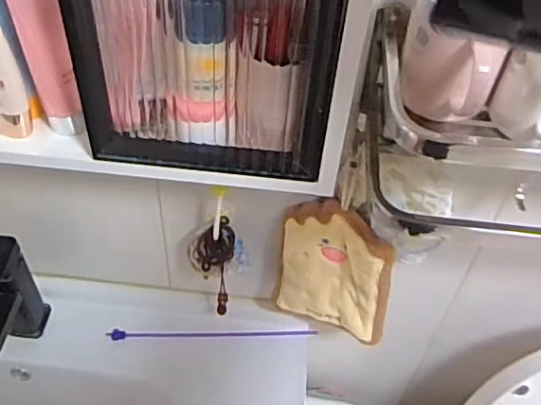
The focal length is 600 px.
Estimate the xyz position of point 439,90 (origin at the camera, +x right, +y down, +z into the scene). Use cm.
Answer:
(13.3, -8.8, 47.6)

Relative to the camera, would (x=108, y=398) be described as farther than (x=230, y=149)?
Yes

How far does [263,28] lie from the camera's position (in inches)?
16.98

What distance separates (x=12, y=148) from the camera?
21.10 inches

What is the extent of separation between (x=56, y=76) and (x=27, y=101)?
1.79 inches

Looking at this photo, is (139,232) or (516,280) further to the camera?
(139,232)

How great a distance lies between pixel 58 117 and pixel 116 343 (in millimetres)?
402

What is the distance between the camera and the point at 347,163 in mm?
636

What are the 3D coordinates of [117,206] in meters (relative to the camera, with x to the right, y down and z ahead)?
(-0.270, 0.007, 1.039)

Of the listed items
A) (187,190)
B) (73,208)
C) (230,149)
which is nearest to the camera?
(230,149)

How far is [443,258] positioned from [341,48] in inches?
22.65

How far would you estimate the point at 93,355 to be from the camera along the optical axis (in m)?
0.830

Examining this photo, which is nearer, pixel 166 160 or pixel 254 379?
pixel 166 160

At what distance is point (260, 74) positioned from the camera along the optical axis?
45.6 centimetres

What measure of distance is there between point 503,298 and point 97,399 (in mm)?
605

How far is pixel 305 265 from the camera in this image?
2.400 feet

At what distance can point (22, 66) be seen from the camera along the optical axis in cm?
49.2

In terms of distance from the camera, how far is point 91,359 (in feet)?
2.719

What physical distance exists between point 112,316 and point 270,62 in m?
0.521

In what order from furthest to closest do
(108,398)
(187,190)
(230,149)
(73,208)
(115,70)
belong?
(73,208) → (108,398) → (187,190) → (230,149) → (115,70)

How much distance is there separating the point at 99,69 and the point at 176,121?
74 millimetres

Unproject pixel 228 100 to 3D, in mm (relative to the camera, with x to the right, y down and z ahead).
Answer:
(-34, -82, 479)

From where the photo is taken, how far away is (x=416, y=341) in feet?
3.184
